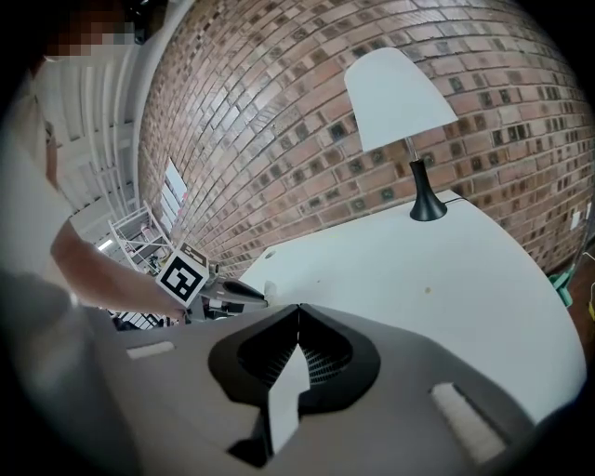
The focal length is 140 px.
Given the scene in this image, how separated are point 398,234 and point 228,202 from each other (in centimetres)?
76.1

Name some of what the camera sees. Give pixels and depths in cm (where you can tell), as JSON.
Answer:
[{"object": "table", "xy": [437, 260]}, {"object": "tissue", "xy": [270, 291], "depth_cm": 27.5}, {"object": "lamp", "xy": [402, 98]}]

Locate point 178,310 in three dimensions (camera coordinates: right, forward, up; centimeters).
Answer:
(-20.6, 17.9, -12.6)

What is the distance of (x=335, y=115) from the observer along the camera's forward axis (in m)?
0.331

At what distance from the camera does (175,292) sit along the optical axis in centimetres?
15.8

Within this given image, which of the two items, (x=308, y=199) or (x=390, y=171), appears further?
(x=308, y=199)

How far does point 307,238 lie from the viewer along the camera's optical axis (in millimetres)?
563

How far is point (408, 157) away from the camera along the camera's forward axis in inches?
12.26

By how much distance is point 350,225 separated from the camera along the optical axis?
18.19 inches

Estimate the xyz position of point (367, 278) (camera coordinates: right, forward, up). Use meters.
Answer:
(0.128, 0.241, -0.077)

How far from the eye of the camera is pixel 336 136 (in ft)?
1.195

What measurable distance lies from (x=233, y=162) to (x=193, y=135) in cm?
34.3

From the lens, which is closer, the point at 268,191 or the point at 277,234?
the point at 268,191

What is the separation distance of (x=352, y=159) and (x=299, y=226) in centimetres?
33.1

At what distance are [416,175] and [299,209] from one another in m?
0.405

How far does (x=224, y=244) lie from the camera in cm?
95.2

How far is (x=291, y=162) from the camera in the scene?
0.463 meters

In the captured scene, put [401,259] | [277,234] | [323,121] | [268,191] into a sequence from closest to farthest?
[401,259] → [323,121] → [268,191] → [277,234]
